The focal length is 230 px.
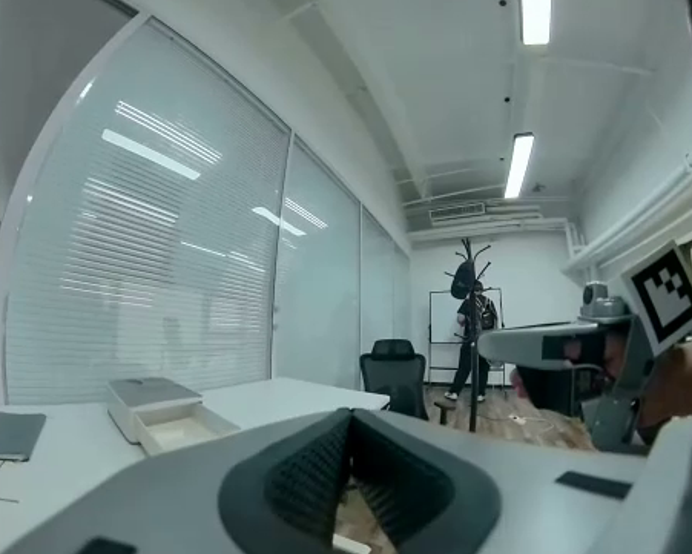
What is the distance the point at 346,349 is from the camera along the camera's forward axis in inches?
70.79

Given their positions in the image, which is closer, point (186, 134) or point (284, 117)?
point (186, 134)

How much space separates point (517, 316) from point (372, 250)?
8.635 feet

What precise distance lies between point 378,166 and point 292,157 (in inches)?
71.06

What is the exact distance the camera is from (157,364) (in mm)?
637

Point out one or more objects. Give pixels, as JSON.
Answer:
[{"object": "ceiling strip lights", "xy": [533, 9]}]

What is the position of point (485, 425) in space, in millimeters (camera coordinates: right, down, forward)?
(1444, 1511, 1888)

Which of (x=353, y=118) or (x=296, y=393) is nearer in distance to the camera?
(x=296, y=393)

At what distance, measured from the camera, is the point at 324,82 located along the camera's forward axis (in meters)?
1.863

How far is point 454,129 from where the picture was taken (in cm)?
245.1

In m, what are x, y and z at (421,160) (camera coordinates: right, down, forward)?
(1.056, -1.663, 3.032)

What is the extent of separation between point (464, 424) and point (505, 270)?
252.1 cm

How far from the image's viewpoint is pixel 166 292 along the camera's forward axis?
71.0cm

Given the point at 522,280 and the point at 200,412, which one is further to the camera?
the point at 522,280

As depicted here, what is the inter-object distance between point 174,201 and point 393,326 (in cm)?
269.0

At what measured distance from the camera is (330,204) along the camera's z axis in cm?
180.5

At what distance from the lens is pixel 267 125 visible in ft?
4.069

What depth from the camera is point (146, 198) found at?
660 millimetres
